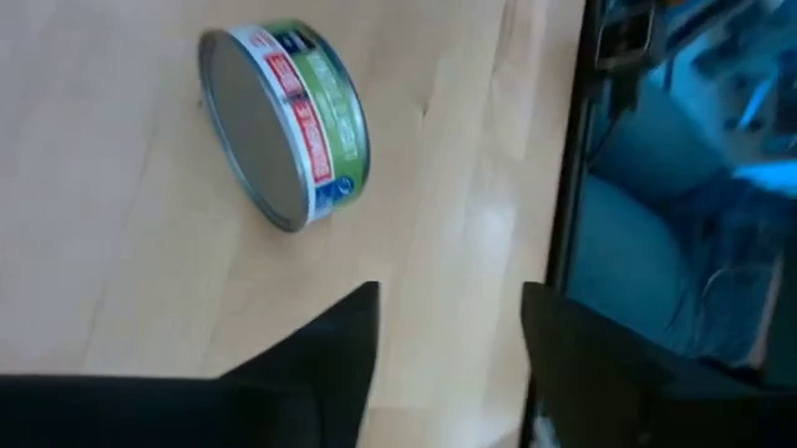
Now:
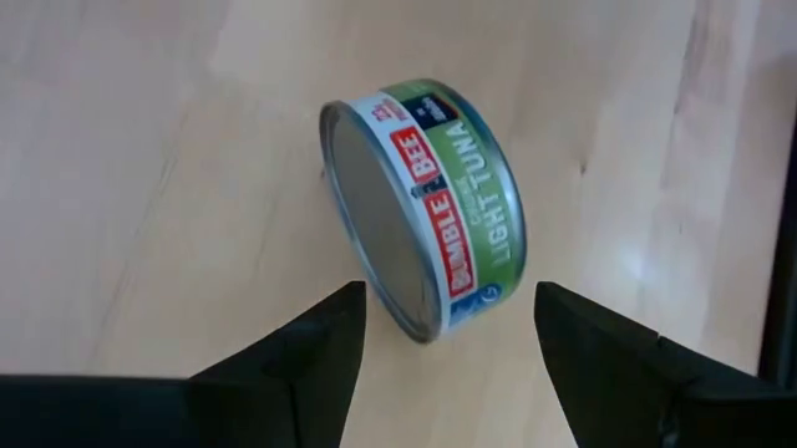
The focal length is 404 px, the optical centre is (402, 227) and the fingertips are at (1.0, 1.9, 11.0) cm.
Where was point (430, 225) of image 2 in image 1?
[296, 124]
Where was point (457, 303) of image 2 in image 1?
[320, 188]
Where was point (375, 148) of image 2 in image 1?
[252, 64]
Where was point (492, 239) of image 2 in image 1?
[343, 139]
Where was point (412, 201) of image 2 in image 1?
[282, 105]
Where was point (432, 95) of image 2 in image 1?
[296, 30]
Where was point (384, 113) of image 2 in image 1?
[257, 40]
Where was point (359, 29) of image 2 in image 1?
out of view
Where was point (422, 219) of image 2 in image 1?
[290, 119]
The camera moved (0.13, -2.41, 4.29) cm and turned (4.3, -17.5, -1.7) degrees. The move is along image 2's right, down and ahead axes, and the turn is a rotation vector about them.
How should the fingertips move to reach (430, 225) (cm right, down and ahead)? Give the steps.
Same point in image 1: (296, 124)
Lens distortion: small
Corrected for the turn = (296, 124) rotated by (-4.3, 17.5, 1.7) degrees = (425, 157)
Parallax in y = 157 − 225 = -68 px
Pixels from centre = 157 − 227 = -70 px
Depth = (focal length × move down − pixels from centre × move ahead) / parallax = (404 × (-2.41) − (-70) × 4.29) / (-68) = (-973.64 − (-300.3)) / (-68) = -673.34 / (-68) = 9.9 cm
Right of the camera = (x − centre x) × depth / focal length = (430 − 402) × 9.9 / 404 = 0.7 cm
Down from the camera = (y − centre y) × depth / focal length = (225 − 227) × 9.9 / 404 = 0.0 cm
From the fingertips = (right, down, depth) − fingertips = (0.7, 0.0, 9.9) − (1.0, 1.9, 11.0) = (-0.3, -1.9, -1.1) cm
Between the fingers? no
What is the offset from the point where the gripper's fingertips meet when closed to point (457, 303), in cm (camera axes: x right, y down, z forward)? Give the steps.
Same point in image 1: (320, 188)
Lens distortion: small
Corrected for the turn = (320, 188) rotated by (-4.3, 17.5, 1.7) degrees = (445, 218)
Parallax in y = 218 − 303 = -85 px
Pixels from centre = 218 − 227 = -9 px
Depth = (focal length × move down − pixels from centre × move ahead) / parallax = (404 × (-2.41) − (-9) × 4.29) / (-85) = (-973.64 − (-38.61)) / (-85) = -935.03 / (-85) = 11.0 cm
Right of the camera = (x − centre x) × depth / focal length = (457 − 402) × 11.0 / 404 = 1.5 cm
Down from the camera = (y − centre y) × depth / focal length = (303 − 227) × 11.0 / 404 = 2.1 cm
From the fingertips = (right, down, depth) − fingertips = (1.5, 2.1, 11.0) − (1.0, 1.9, 11.0) = (0.5, 0.2, 0.0) cm
Between the fingers? yes
